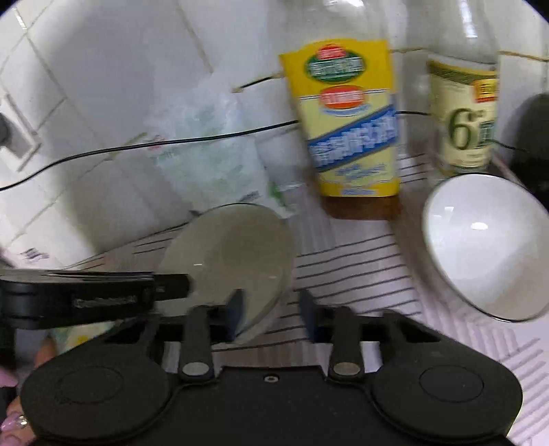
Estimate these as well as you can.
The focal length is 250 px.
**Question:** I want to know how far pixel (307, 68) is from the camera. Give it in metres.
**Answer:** 0.132 m

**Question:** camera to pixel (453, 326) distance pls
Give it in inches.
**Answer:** 5.7 in

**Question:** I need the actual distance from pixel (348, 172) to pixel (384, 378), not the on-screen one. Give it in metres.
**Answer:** 0.168 m

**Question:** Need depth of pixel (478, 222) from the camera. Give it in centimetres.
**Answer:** 15.0 cm

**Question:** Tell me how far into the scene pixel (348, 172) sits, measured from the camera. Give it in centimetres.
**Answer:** 19.1 cm

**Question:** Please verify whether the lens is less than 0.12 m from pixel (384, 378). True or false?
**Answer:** true

